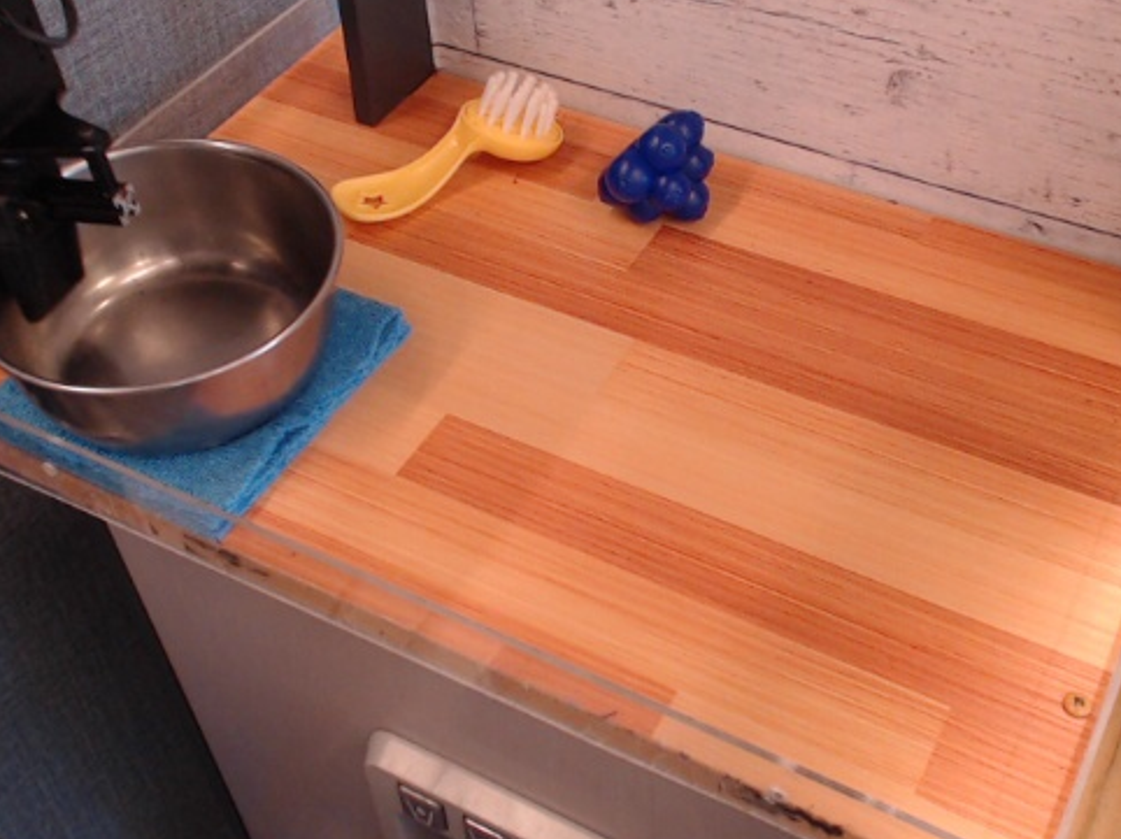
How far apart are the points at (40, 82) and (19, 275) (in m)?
0.06
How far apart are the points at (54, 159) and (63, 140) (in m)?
0.03
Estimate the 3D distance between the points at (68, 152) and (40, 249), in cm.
4.2
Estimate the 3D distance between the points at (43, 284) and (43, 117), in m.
0.05
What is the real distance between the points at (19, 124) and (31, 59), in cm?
2.3
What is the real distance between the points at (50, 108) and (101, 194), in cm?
3.5
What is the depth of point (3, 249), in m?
0.45
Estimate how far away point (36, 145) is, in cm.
42.4
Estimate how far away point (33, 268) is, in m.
0.45
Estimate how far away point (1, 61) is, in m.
0.43
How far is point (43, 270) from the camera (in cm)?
45.3
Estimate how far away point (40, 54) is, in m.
0.45
